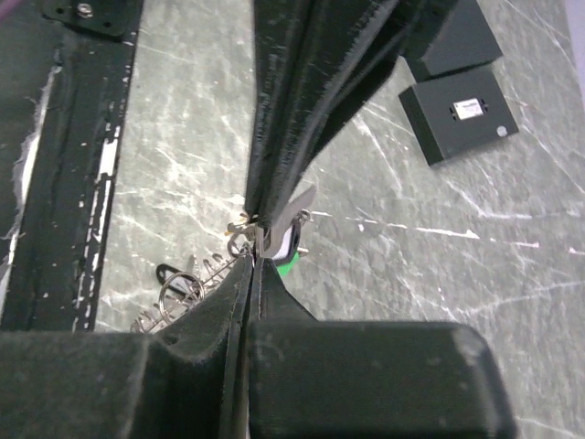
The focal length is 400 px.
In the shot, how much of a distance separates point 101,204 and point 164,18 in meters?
0.207

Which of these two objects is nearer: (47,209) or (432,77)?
(47,209)

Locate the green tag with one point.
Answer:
[287, 266]

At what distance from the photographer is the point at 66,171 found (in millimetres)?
324

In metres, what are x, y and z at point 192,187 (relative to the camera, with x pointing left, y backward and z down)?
(0.095, -0.370, -0.031)

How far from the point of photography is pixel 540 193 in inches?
23.03

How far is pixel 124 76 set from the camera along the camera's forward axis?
0.365 meters

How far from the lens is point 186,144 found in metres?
0.376

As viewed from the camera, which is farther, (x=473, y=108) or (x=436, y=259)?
(x=473, y=108)

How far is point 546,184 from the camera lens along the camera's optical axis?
0.595 metres

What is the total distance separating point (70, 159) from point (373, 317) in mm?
328

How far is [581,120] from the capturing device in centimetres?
67.4

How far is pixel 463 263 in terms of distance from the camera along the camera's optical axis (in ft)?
1.613

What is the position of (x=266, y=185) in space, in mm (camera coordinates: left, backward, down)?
(8, -126, -11)

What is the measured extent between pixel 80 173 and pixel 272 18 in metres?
0.289

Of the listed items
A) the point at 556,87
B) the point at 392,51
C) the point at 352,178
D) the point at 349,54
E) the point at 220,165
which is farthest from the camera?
the point at 556,87

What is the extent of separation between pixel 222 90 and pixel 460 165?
32.2 cm

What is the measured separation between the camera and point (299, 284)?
0.392 metres
